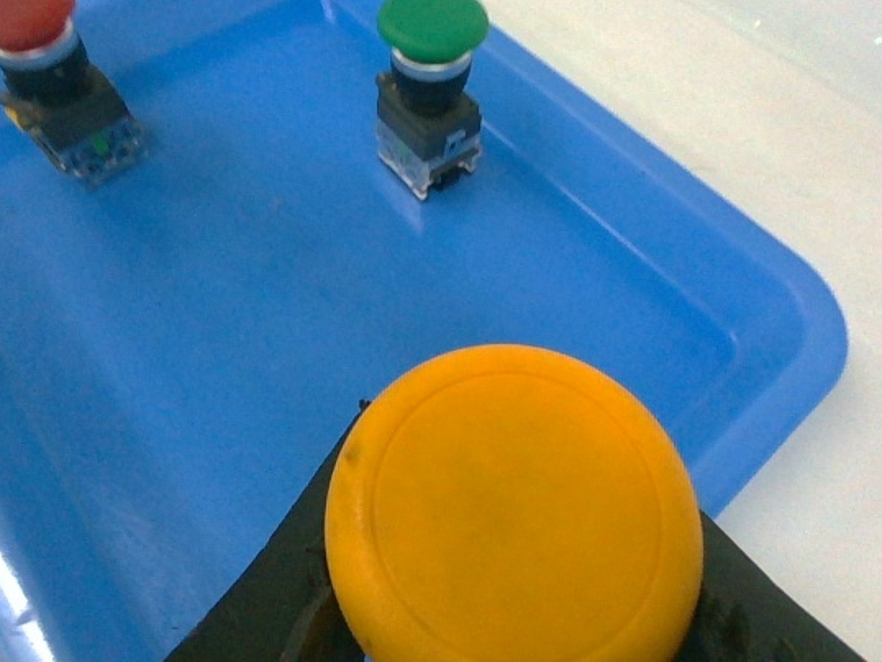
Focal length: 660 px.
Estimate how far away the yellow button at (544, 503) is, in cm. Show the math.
Physical size ~ 3.9 cm
Endpoints: (328, 503), (695, 503)
Apparent size = 695 - 328 = 367 px
Depth = focal length * physical size / apparent size = 660 * 3.9 / 367 = 7.0 cm
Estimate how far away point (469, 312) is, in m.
0.243
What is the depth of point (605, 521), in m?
0.066
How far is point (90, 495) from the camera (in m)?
0.202
